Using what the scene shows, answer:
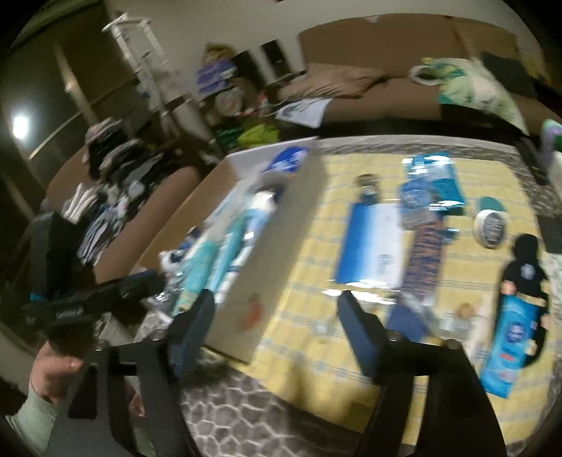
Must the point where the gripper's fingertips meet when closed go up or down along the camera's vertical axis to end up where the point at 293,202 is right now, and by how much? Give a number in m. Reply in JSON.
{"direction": "up", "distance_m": 0.083}

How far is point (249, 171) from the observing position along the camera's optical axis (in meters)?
0.54

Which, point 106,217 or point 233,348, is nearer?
point 233,348

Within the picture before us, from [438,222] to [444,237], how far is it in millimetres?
31

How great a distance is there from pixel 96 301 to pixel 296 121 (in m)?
1.18

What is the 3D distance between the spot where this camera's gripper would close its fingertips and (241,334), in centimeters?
14.3

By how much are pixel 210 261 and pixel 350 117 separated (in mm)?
959

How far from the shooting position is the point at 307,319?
0.27 m

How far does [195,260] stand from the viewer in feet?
1.01

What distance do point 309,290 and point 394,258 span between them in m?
0.13

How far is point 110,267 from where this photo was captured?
2.233ft

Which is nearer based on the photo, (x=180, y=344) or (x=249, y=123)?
(x=180, y=344)

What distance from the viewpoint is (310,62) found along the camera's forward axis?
122.5 cm

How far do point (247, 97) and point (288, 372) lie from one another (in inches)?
72.50

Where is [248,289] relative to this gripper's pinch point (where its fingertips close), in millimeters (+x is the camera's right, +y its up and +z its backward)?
(-33, -28, -114)

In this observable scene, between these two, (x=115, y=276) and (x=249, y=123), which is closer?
(x=115, y=276)

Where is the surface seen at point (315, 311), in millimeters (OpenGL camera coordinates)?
(53, -106, -275)

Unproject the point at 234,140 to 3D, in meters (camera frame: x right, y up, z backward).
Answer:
(-0.335, 0.749, -1.612)

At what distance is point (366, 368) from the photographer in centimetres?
6.7

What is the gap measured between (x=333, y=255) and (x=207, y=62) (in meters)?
2.03

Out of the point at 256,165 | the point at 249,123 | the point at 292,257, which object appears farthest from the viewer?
the point at 249,123

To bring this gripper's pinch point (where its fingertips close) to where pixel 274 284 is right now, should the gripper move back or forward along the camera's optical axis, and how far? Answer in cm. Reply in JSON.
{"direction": "forward", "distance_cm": 16.1}

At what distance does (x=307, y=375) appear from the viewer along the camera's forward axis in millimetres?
218

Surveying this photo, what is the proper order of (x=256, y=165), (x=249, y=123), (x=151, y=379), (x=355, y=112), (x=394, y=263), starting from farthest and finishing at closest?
(x=249, y=123)
(x=355, y=112)
(x=256, y=165)
(x=394, y=263)
(x=151, y=379)

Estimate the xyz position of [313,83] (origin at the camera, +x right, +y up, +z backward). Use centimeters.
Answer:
(20.5, 83.0, -97.9)

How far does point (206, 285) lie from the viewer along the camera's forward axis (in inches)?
11.33

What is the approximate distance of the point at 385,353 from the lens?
6.2cm
